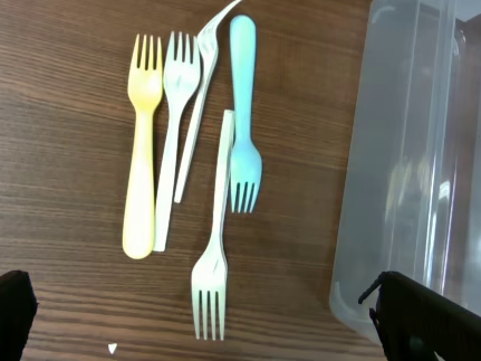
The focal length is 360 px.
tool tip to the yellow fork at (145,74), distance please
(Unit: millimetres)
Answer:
~204 mm
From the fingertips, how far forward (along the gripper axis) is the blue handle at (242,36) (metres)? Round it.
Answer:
~0.23 m
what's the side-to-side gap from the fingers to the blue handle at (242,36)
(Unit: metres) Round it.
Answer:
0.03 m right
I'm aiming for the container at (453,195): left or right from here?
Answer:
right
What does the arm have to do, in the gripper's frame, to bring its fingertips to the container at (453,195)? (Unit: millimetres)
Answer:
231 mm right, 104 mm down and 217 mm forward
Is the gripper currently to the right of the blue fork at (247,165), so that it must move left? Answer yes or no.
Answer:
no
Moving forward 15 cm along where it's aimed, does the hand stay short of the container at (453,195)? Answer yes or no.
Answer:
yes
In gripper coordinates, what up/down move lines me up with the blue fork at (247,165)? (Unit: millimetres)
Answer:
52 mm down
